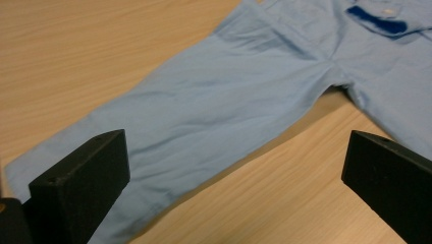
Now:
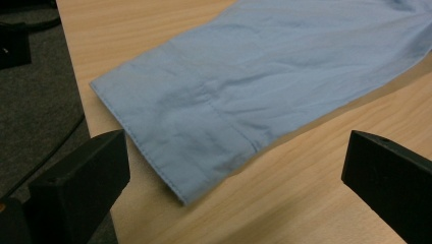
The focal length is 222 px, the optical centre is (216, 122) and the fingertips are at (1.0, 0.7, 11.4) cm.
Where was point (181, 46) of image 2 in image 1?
[99, 118]
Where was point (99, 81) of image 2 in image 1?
[12, 166]
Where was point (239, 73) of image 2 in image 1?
[148, 140]
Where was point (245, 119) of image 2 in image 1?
[148, 184]
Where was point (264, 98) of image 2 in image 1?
[169, 160]
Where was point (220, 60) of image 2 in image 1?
[132, 129]
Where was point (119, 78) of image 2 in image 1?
[32, 161]
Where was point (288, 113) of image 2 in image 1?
[191, 172]
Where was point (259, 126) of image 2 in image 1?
[161, 189]
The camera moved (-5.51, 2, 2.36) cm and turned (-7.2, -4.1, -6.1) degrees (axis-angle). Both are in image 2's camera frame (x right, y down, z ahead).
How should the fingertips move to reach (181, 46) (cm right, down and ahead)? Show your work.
In image 1: (99, 118)
Lens distortion: small
With the camera's turn undone = (99, 118) rotated by (7.2, 4.1, 6.1) degrees = (120, 79)
Parallax in x = 120 - 181 = -61 px
Pixels from centre = 120 - 216 = -96 px
Depth = (focal length * move right - pixels from centre * move ahead) / parallax = (222 * (-5.51) - (-96) * 2.36) / (-61) = (-1223.22 - (-226.56)) / (-61) = -996.66 / (-61) = 16.3 cm
Right of the camera = (x - centre x) * depth / focal length = (181 - 216) * 16.3 / 222 = -2.6 cm
Down from the camera = (y - centre y) * depth / focal length = (46 - 122) * 16.3 / 222 = -5.6 cm
From the fingertips = (right, down, depth) - fingertips = (-2.6, -5.6, 16.3) - (1.0, 0.7, 11.4) = (-3.6, -6.3, 4.9) cm
Would the fingertips close on that exact spot? no
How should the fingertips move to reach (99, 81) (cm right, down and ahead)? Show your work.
In image 1: (12, 166)
Lens distortion: small
With the camera's turn undone = (12, 166) rotated by (7.2, 4.1, 6.1) degrees = (40, 116)
Parallax in x = 40 - 99 = -59 px
Pixels from centre = 40 - 216 = -176 px
Depth = (focal length * move right - pixels from centre * move ahead) / parallax = (222 * (-5.51) - (-176) * 2.36) / (-59) = (-1223.22 - (-415.36)) / (-59) = -807.86 / (-59) = 13.7 cm
Right of the camera = (x - centre x) * depth / focal length = (99 - 216) * 13.7 / 222 = -7.2 cm
Down from the camera = (y - centre y) * depth / focal length = (81 - 122) * 13.7 / 222 = -2.5 cm
From the fingertips = (right, down, depth) - fingertips = (-7.2, -2.5, 13.7) - (1.0, 0.7, 11.4) = (-8.2, -3.2, 2.3) cm
Would the fingertips close on that exact spot? no
